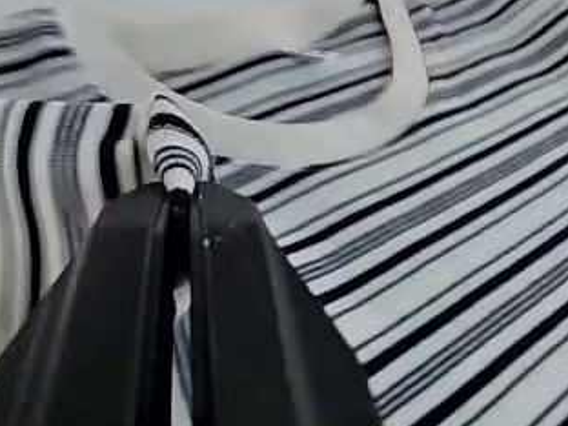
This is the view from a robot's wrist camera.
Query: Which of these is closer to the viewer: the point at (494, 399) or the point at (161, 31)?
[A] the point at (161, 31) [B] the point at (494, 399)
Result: B
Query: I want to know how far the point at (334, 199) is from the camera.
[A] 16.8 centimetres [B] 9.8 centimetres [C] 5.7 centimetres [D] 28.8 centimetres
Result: A
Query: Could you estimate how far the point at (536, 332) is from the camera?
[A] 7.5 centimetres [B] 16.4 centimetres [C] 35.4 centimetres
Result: B
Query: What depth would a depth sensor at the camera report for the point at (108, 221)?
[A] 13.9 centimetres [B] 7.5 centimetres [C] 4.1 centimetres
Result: B
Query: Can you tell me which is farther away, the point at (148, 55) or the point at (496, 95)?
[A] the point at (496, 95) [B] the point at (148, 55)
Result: A
